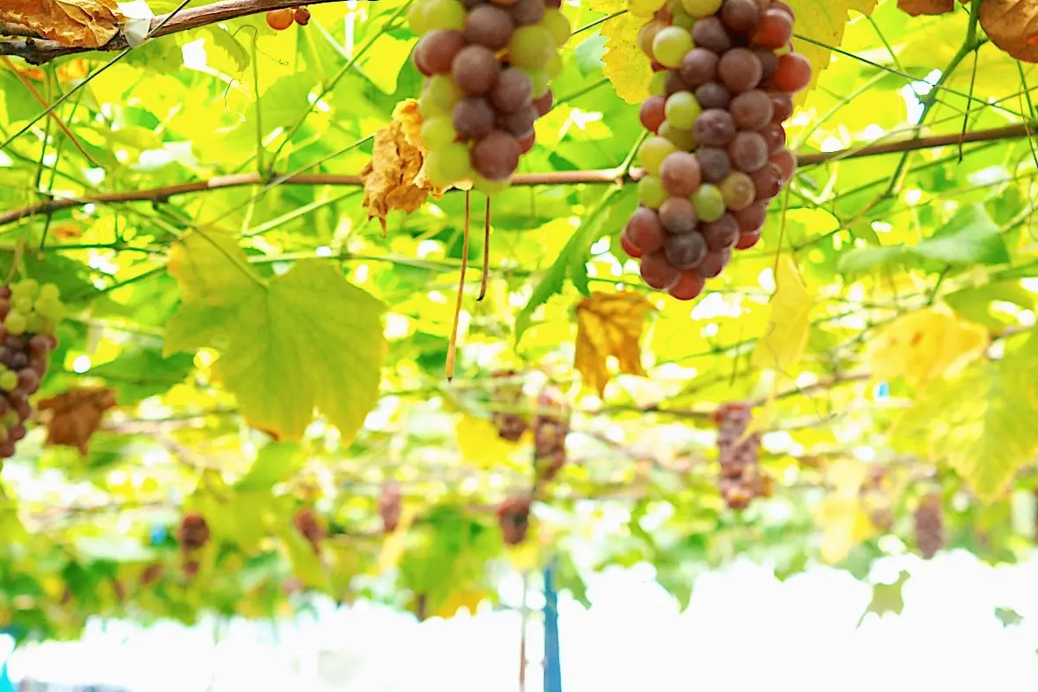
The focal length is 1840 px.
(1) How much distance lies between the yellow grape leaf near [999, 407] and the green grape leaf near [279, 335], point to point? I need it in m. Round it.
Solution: About 0.6 m, straight-line.
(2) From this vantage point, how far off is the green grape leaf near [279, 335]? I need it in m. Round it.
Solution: 1.1 m or so.
